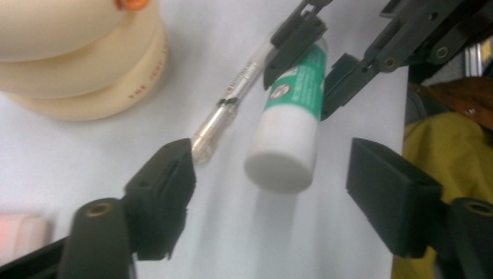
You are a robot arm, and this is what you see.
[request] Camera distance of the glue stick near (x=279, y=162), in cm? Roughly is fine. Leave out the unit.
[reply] 10
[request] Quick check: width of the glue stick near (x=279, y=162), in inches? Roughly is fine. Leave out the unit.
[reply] 1
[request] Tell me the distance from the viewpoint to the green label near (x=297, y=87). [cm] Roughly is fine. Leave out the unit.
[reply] 11
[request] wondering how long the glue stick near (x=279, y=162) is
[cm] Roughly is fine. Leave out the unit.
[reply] 6
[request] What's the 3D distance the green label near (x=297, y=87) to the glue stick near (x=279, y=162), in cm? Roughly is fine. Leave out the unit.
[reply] 4
